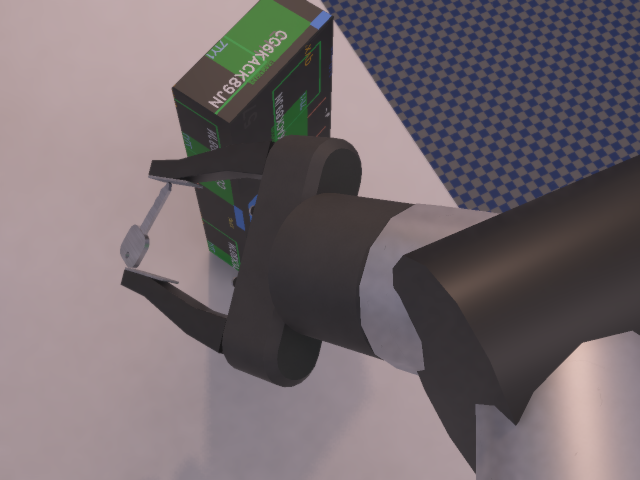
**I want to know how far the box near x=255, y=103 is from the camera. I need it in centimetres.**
48.6

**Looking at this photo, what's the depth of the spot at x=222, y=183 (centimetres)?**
54.3

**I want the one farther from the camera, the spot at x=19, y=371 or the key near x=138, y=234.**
spot at x=19, y=371

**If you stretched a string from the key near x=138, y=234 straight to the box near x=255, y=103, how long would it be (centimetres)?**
10.0

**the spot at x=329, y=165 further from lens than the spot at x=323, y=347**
no

